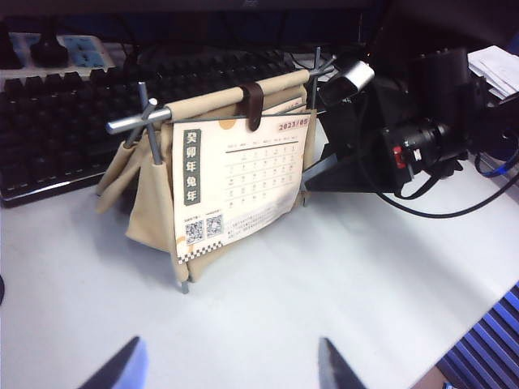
Measured only along the gripper's pointing direction, how far away from the fingertips is the calendar at (237,174)? Roughly is fine. Tell me briefly. The along-axis distance from the fingertips to the calendar at (237,174) works out to 22 cm.
Check whether the end effector's approach axis comes within 4 cm of the calendar at (237,174). Answer yes or no. no
